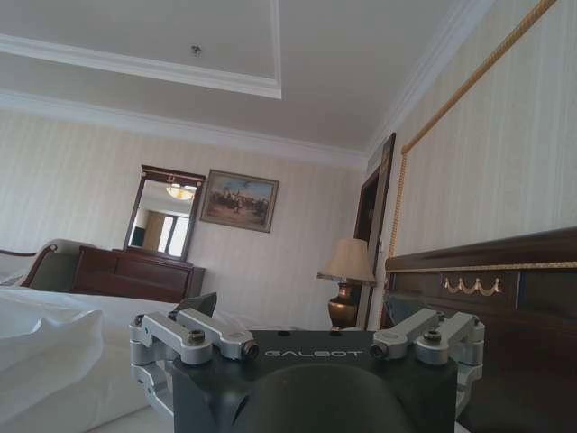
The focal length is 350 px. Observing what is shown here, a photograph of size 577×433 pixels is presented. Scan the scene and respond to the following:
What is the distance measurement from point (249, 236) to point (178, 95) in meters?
1.588

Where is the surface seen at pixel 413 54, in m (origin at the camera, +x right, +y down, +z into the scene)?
(0.817, -1.046, 2.235)

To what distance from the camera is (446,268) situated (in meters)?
1.327

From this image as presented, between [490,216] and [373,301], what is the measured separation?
1.451 metres

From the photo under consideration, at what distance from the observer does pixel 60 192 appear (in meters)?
3.932

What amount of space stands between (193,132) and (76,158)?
1.365 metres

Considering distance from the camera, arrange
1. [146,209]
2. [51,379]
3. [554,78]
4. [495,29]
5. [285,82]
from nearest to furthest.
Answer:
[51,379], [554,78], [495,29], [285,82], [146,209]

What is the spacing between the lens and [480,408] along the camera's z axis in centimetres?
96.6

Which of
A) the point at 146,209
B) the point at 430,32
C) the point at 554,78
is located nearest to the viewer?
the point at 554,78

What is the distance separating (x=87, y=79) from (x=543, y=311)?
3.935m

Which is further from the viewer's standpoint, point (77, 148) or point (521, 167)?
point (77, 148)

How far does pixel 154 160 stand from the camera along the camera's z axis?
3.987 metres

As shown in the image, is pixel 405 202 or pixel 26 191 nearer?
pixel 405 202

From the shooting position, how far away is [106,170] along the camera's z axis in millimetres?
3969

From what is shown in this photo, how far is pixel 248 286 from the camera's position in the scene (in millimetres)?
3758

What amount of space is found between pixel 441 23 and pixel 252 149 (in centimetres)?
241.9

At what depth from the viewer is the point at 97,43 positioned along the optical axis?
295.3 cm

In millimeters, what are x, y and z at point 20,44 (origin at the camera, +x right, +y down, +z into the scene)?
(-2350, -1550, 3119)

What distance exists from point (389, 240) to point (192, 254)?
2.233 metres

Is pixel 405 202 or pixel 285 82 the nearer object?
pixel 405 202

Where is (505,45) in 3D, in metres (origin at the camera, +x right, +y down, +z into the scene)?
(0.813, -0.641, 1.295)

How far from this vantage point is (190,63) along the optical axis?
301.1cm

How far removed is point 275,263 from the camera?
3.795m
